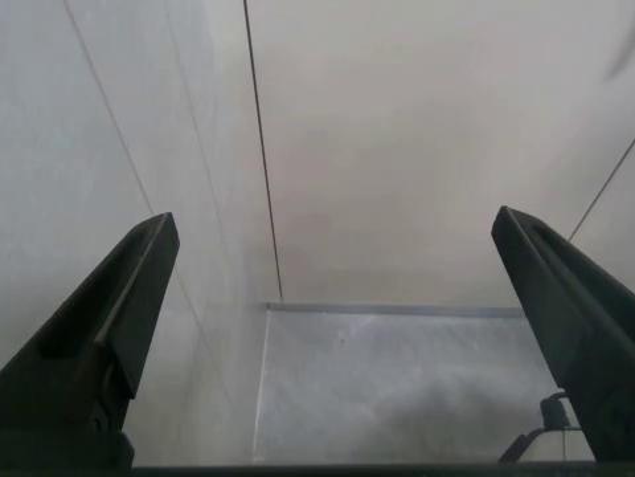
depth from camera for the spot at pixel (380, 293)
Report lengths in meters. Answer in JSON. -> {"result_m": 0.663}
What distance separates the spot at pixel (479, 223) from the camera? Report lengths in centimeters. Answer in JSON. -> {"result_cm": 54.9}
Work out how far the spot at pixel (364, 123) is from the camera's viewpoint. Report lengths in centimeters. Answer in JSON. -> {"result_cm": 42.9}
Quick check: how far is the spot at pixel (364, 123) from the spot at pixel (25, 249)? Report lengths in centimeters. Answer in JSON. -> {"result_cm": 34.3}
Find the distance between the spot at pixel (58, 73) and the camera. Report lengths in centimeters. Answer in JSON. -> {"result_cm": 15.3}
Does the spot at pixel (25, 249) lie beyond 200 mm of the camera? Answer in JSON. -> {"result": false}
